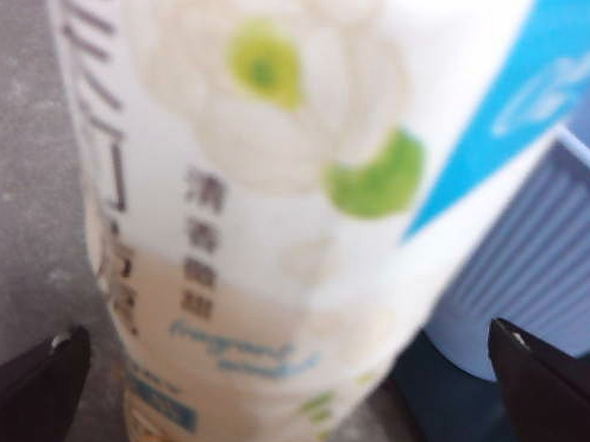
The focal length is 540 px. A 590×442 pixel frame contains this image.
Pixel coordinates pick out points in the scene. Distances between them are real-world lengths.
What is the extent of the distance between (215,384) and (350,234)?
0.041 metres

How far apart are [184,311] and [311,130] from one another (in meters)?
0.034

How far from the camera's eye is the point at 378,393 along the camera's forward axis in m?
0.190

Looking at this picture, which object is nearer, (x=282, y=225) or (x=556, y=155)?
(x=282, y=225)

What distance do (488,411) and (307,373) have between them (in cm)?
13.6

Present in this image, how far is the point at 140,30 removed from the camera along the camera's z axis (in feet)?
0.142

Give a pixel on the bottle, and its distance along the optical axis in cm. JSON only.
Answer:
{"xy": [259, 196], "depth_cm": 5.0}

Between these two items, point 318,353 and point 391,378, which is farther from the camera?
point 391,378

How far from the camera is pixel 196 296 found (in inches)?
2.56

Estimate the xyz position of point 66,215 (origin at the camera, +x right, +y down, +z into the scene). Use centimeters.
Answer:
(-9.0, -0.2, 21.2)

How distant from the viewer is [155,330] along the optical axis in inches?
2.99

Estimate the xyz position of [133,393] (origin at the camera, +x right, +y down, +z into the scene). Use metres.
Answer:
(-0.033, 0.036, 0.112)

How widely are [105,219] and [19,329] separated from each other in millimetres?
142

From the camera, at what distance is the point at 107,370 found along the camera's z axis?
179 mm

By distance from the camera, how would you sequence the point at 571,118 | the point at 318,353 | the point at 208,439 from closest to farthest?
the point at 318,353
the point at 208,439
the point at 571,118

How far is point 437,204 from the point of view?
0.053m

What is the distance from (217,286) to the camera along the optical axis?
6.2cm

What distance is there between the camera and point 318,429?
110 millimetres
